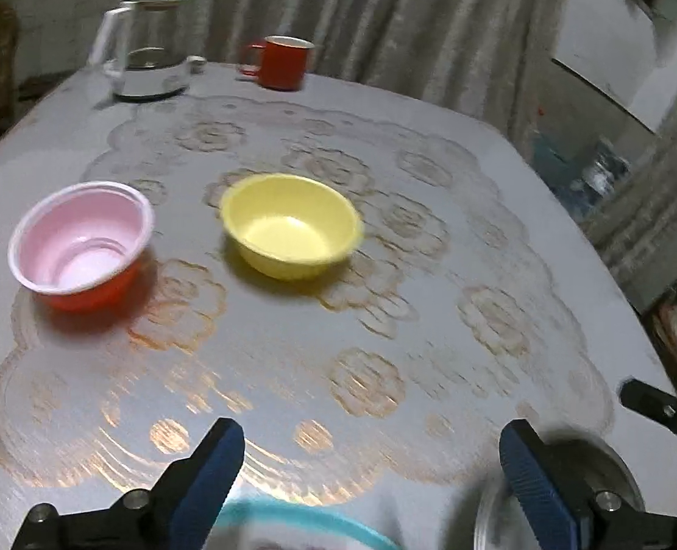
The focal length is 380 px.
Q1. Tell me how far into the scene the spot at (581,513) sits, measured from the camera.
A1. Its depth is about 5.9cm.

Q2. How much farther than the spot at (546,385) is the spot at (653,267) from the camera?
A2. The gap is 146.0cm.

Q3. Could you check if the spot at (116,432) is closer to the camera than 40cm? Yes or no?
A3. yes

